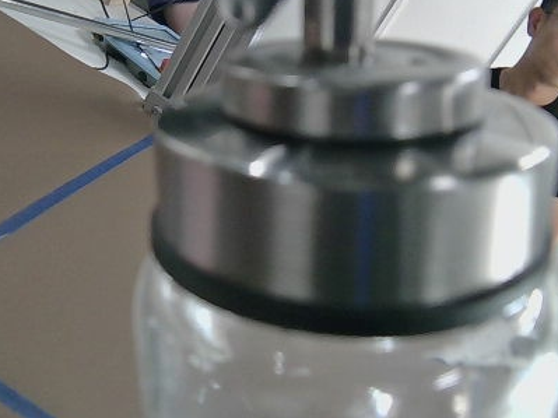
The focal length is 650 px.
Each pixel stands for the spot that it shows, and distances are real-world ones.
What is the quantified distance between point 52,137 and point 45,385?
0.246 metres

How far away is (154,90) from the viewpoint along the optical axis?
62.2 cm

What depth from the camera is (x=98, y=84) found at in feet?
2.068

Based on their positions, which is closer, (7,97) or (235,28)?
(7,97)

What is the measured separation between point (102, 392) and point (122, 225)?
0.153 m

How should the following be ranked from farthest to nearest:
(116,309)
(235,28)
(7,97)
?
(235,28), (7,97), (116,309)

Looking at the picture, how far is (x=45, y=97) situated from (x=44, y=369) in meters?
0.305

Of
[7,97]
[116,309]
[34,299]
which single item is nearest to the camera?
[34,299]

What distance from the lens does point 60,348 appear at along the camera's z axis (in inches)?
13.19

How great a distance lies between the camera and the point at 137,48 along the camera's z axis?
101.7 centimetres

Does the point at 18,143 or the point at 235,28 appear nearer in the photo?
the point at 18,143

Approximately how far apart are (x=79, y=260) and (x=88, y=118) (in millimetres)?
203

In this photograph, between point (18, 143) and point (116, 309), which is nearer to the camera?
point (116, 309)

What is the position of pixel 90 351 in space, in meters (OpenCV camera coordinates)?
(-0.100, 0.076, 0.344)

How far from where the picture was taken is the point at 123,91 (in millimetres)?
650

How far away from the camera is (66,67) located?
2.049 feet

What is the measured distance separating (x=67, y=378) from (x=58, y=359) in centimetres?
1.2

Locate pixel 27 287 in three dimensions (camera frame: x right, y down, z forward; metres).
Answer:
(-0.139, 0.043, 0.357)

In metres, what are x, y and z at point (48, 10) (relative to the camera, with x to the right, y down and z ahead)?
(-0.341, -0.293, 0.937)

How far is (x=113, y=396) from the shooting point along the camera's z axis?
1.080ft

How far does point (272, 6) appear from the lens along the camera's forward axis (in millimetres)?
273

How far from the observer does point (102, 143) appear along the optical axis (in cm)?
53.9

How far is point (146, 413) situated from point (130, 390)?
0.021m
